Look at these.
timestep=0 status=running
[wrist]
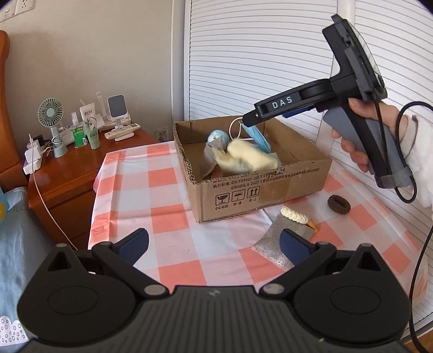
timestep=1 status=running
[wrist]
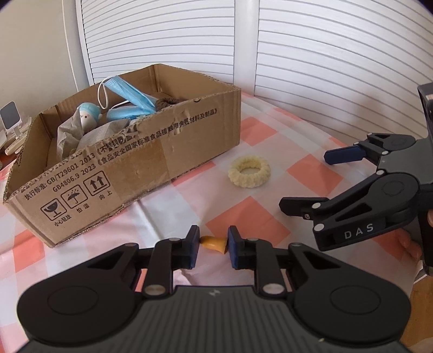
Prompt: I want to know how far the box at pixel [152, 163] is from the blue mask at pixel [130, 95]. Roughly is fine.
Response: 6 in.

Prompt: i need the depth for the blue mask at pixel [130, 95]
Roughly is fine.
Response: 10 in.

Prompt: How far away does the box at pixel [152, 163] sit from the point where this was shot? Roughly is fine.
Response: 7 in.

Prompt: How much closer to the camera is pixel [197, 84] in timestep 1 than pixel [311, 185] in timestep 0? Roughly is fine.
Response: 3 in.

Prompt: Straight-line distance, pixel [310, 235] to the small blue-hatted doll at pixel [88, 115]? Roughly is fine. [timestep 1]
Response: 13 in.

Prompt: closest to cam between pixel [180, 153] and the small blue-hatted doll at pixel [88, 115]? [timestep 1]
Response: Pixel [180, 153].

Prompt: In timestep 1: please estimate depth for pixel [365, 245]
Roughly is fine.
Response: 6 in.

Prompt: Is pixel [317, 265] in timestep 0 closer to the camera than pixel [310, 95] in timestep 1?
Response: Yes.

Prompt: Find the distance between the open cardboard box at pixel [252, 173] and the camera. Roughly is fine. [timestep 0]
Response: 11 in.

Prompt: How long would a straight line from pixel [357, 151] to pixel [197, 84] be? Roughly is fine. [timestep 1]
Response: 9 in.

